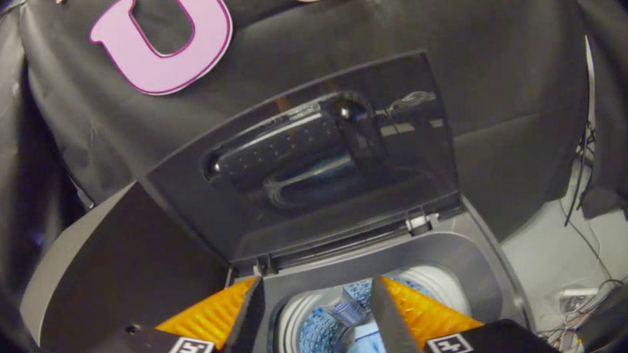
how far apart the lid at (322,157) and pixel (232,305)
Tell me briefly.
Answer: About 18.2 centimetres.
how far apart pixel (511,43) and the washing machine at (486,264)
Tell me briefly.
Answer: About 48.0 centimetres.
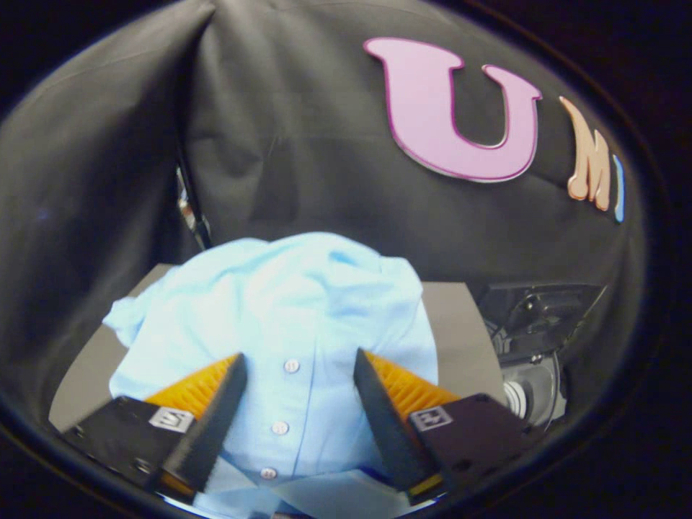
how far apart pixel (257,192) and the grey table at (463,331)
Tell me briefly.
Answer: About 36.2 centimetres.
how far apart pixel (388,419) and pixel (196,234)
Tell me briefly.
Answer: About 42.5 centimetres.
